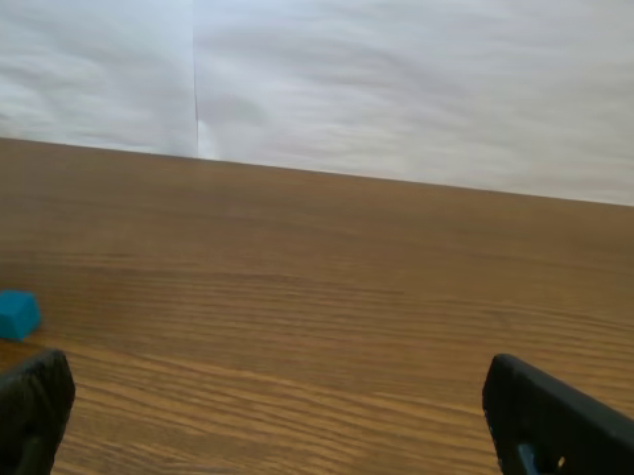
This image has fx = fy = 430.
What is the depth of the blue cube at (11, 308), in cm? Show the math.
Actual span: about 3.9 cm
Edge pixels: (11, 290), (11, 341)
Span in the image = 341 - 290 = 51 px
Distance = focal length * actual span / span in the image = 430 * 3.9 / 51 = 32.9 cm
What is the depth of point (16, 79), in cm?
64.9
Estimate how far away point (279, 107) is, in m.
0.595
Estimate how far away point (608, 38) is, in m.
0.484
